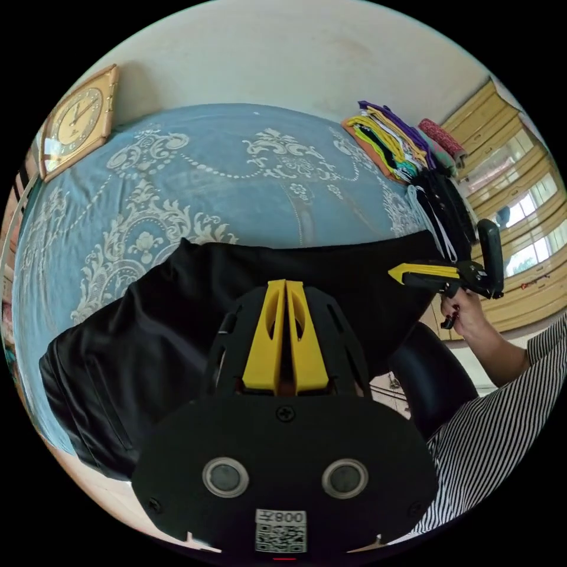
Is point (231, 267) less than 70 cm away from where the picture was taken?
yes
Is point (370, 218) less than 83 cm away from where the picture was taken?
yes
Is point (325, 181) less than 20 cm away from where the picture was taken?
no
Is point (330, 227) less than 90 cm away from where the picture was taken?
yes
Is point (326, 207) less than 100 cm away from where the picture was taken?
yes
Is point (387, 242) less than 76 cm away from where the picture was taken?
yes
